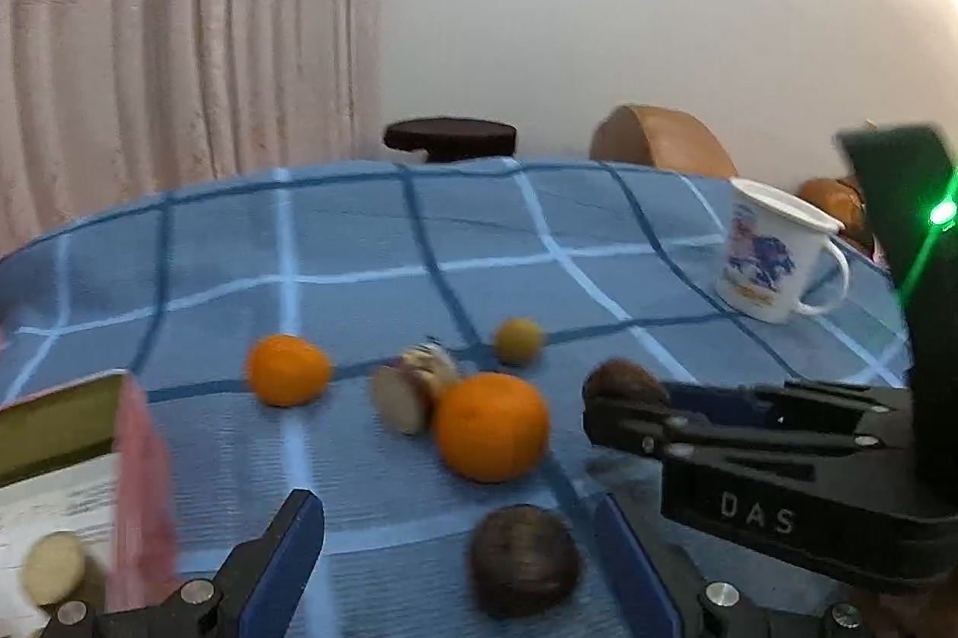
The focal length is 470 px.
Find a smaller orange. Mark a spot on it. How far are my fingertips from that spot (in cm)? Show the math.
Where the fingertips would meet: at (454, 497), depth ≈ 13.1 cm
Smaller orange: at (288, 370), depth ≈ 21.1 cm
Ahead = object depth − fingertip depth = 21.1 − 13.1 = 8.0 cm
Right of the fingertips ≈ -7.8 cm
Down from the fingertips ≈ -3.7 cm
Straight-line distance = √(ahead² + right² + down²) = √(8.0² + (-7.8)² + (-3.7)²) = 11.8 cm
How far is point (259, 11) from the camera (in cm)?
118.0
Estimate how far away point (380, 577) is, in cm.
15.5
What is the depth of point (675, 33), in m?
1.724
